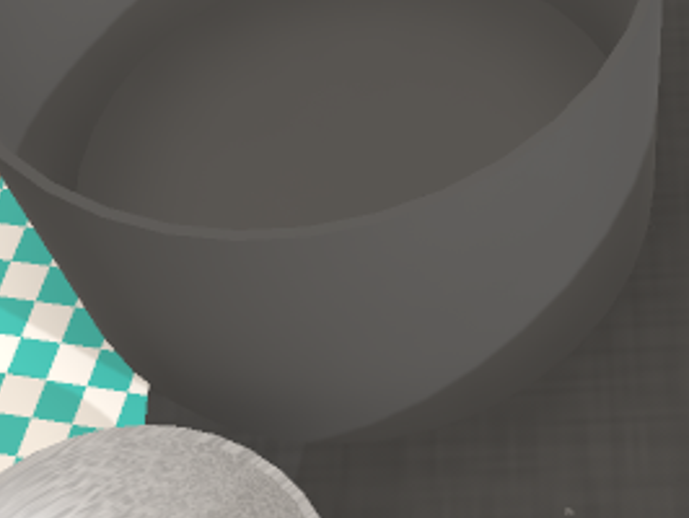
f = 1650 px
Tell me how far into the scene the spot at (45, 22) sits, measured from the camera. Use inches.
20.9 inches

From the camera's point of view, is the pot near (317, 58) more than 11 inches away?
yes

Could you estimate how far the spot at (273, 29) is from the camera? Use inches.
23.0 inches

